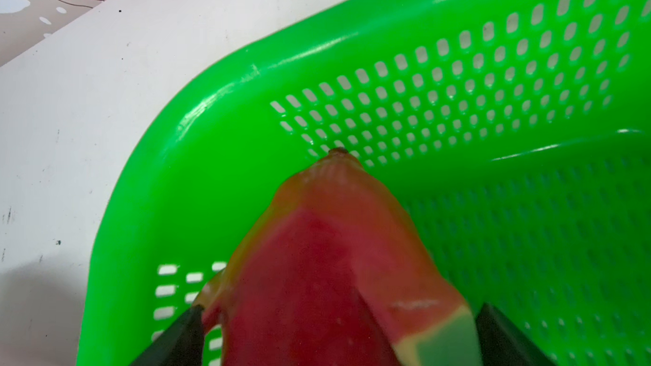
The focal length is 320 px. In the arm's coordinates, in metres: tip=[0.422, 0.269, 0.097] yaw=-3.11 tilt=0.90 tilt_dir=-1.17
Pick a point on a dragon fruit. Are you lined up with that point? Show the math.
Dragon fruit: at (321, 305)
Going straight down, the gripper lands at: (338, 322)
Gap right in the image: about 0.005 m, ignoring height (the point only appears left of the landing spot because of the viewpoint)
Gap up in the image: about 0.007 m
Image right, in the arm's axes = (cos(yaw), sin(yaw)) = (cos(-3.11), sin(-3.11)) = (-1.000, -0.032)
Image up, in the arm's axes = (-sin(yaw), cos(yaw)) = (0.032, -1.000)
Move = gap right * image right + gap up * image up = 0.005 * (-1.000, -0.032) + 0.007 * (0.032, -1.000) = (-0.005, -0.007) m
Target = tip + move = (0.422, 0.269) + (-0.005, -0.007) = (0.417, 0.262) m
Distance to move = sqrt((-0.005)^2 + (-0.007)^2) = 0.009 m
Lined up (within 0.02 m)? 0.009 < 0.02, so yes
